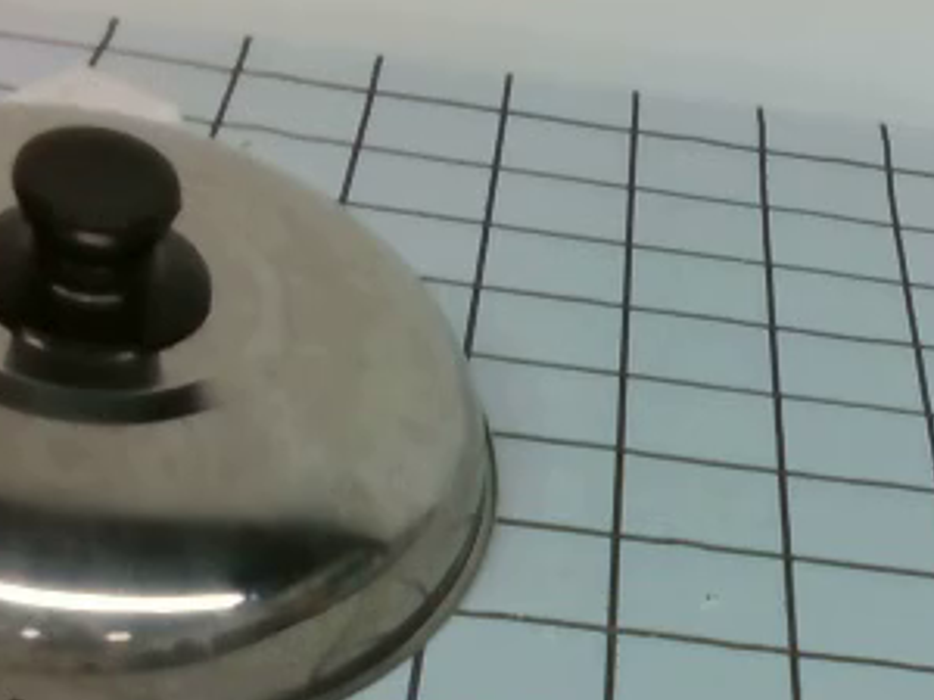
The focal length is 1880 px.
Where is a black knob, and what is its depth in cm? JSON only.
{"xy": [85, 269], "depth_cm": 44.4}
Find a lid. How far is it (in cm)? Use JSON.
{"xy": [85, 440], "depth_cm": 44.3}
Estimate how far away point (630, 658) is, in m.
0.504
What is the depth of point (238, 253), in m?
0.503
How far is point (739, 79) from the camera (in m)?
0.759
